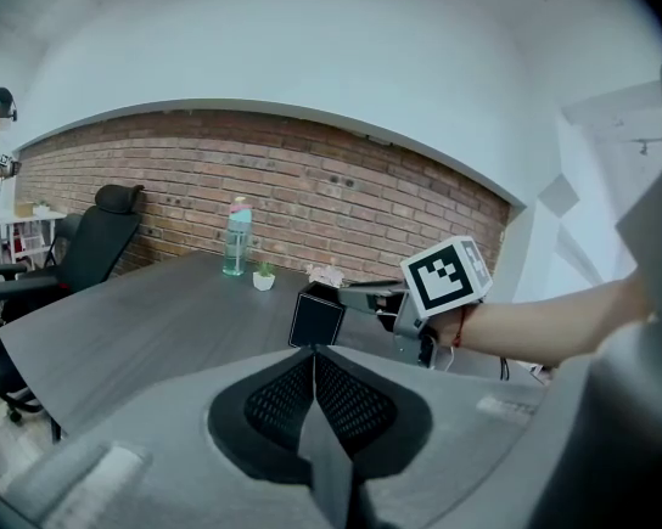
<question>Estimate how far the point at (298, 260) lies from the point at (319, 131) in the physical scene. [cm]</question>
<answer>approximately 62 cm</answer>
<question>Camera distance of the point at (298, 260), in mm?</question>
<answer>approximately 858 mm</answer>
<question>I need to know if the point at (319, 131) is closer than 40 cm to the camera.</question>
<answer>no</answer>
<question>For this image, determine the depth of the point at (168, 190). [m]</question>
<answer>approximately 0.70 m</answer>
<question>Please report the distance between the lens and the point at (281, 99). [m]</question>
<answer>approximately 0.56 m</answer>
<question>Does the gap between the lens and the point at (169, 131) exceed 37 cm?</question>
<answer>yes</answer>
